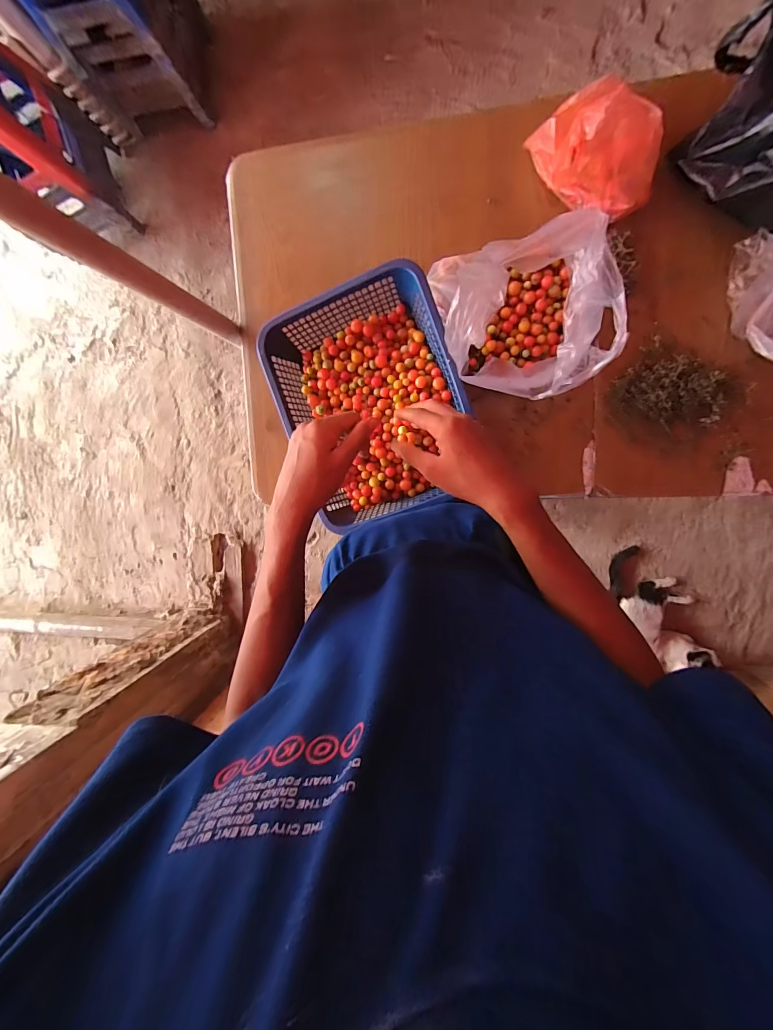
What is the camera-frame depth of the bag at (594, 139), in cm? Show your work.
Edge pixels: (654, 103), (559, 200)
Real size across the line of sight ~ 17.9 cm
Size in the image = sqrt((654 - 559)**2 + (200 - 103)**2) = 136 px
Focal length ~ 370 px
Depth = focal length * real size / size in the image = 370 * 17.9 / 136 = 48.7 cm
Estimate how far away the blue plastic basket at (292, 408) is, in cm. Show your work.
Edge pixels: (328, 290), (416, 505)
Real size across the line of sight ~ 37.9 cm
Size in the image = sqrt((416 - 328)**2 + (505 - 290)**2) = 232 px
Depth = focal length * real size / size in the image = 370 * 37.9 / 232 = 60.4 cm
